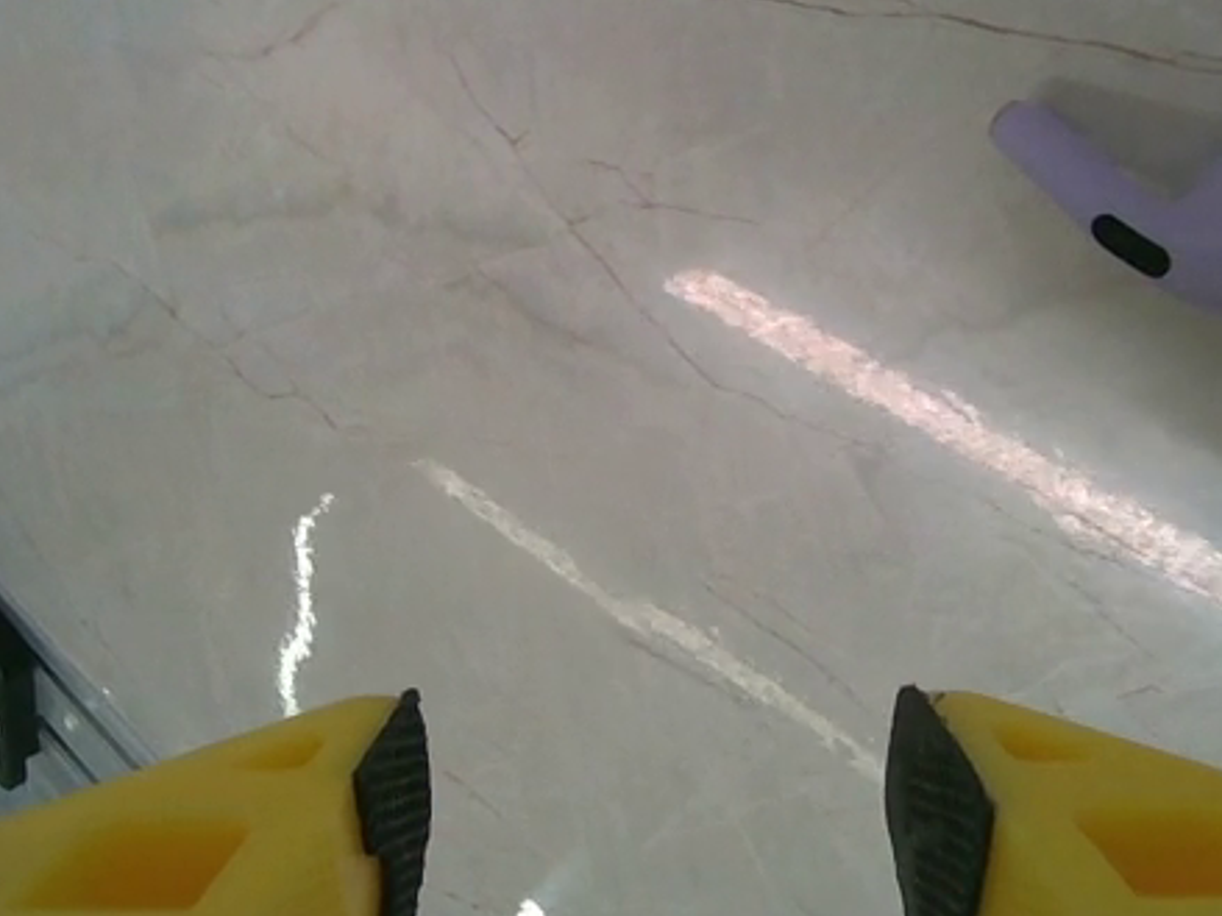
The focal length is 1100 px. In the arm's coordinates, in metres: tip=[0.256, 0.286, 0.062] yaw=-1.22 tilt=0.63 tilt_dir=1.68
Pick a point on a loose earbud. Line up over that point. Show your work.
Loose earbud: at (1181, 212)
Where the gripper would land: (906, 510)
Gap right in the image ≈ 0.028 m
Gap up in the image ≈ 0.042 m
Image right, in the arm's axes = (cos(yaw), sin(yaw)) = (cos(-1.22), sin(-1.22)) = (0.344, -0.939)
Image up, in the arm's axes = (-sin(yaw), cos(yaw)) = (0.939, 0.344)
Move = gap right × image right + gap up × image up = 0.028 × (0.344, -0.939) + 0.042 × (0.939, 0.344) = (0.049, -0.012) m
Goal = tip + move = (0.256, 0.286) + (0.049, -0.012) = (0.305, 0.274) m
Length of the move = √(0.049² + (-0.012)²) = 0.050 m
Already lined up (within 0.02 m)? 0.050 ≥ 0.02, so no
